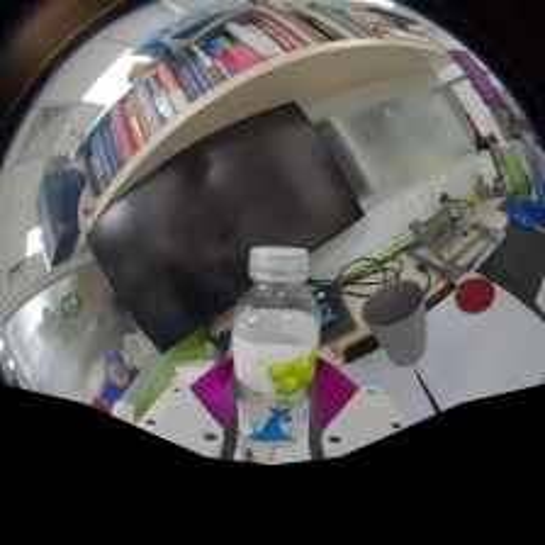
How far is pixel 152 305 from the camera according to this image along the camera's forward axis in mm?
379

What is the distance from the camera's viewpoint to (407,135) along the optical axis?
1.360ft

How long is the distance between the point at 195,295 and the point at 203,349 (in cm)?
18.9

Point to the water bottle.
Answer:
(276, 354)

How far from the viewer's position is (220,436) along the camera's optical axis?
59 mm

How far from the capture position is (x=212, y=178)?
0.37 m

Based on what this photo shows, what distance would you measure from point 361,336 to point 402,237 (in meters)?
0.32

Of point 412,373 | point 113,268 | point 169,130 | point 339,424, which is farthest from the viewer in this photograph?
point 113,268

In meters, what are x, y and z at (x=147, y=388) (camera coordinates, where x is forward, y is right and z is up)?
(0.310, -0.247, -0.227)

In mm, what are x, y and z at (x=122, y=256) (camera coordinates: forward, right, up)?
(350, -306, 30)

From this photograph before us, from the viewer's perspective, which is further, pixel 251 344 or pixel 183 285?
pixel 183 285

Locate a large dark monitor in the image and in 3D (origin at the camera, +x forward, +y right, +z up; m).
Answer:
(232, 220), at (0.389, -0.078, 0.096)

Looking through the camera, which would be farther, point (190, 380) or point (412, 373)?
point (190, 380)

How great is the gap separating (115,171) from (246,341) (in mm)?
498

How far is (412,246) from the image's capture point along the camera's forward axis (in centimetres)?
48.9

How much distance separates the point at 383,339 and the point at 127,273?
45.4cm

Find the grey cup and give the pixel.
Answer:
[397, 322]

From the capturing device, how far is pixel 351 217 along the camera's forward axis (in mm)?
437

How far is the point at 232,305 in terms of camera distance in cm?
41.9

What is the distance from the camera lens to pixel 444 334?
225 mm
